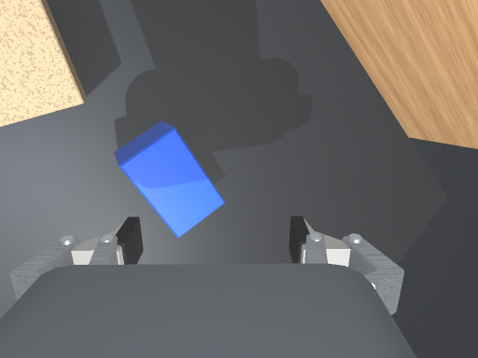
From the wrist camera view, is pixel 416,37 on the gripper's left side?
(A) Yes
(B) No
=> B
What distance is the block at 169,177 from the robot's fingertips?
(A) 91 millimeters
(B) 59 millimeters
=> A
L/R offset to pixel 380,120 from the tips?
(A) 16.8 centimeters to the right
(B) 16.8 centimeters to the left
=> A
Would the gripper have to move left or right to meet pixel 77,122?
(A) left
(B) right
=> A
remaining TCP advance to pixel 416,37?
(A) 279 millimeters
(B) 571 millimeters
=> A
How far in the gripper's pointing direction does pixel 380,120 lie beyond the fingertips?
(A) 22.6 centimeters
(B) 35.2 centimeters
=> A
